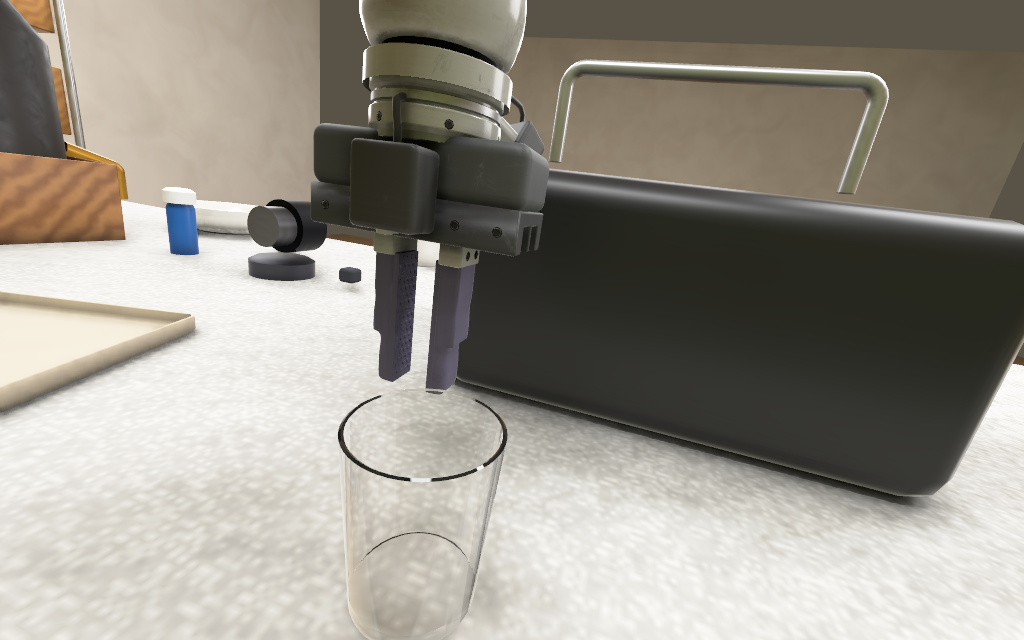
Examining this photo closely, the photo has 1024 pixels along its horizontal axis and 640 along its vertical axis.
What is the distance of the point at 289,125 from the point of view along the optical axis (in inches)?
177.73

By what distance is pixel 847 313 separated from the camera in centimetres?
28.7

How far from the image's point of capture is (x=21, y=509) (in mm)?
208

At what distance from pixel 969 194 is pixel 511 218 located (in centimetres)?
734.6

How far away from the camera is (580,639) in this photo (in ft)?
0.598

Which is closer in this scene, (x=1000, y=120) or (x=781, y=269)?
(x=781, y=269)

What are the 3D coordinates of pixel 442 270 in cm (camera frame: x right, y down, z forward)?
(-3.5, -2.5, 20.3)

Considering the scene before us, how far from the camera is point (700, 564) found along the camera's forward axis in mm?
232

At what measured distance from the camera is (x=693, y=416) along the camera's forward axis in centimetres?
33.6

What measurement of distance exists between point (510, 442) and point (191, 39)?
4855mm

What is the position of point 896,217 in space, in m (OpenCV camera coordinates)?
(0.266, -0.071, 0.275)

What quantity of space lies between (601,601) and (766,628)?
0.083m

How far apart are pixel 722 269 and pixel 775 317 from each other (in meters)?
0.053

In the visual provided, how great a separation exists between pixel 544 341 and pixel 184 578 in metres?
0.271

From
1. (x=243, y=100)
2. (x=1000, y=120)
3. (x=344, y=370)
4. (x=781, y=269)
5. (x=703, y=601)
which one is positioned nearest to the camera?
(x=703, y=601)

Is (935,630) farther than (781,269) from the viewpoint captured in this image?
No

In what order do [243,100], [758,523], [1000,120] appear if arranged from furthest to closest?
1. [1000,120]
2. [243,100]
3. [758,523]

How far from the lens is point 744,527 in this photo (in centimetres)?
26.6

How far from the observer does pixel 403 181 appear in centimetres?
16.1

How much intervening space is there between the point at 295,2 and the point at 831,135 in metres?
6.517

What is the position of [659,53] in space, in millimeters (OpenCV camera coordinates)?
(1992, -3599, 5369)

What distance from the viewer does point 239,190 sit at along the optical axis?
13.483 ft

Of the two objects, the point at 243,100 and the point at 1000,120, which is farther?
the point at 1000,120
